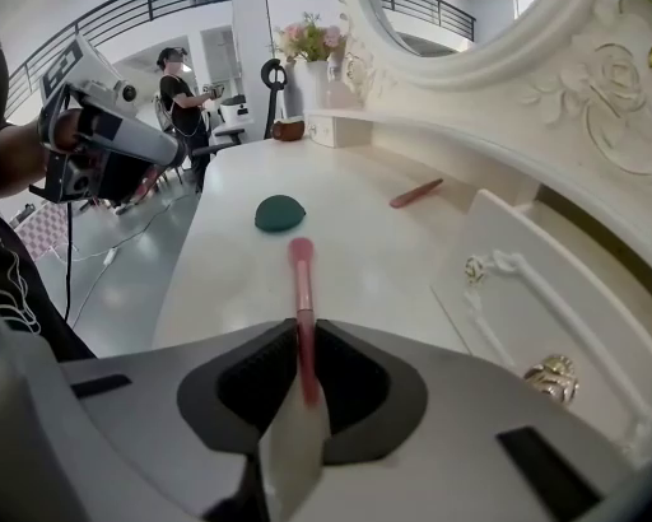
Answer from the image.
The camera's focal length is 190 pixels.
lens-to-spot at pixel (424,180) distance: 27 cm
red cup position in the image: Not found
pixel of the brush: (302,280)
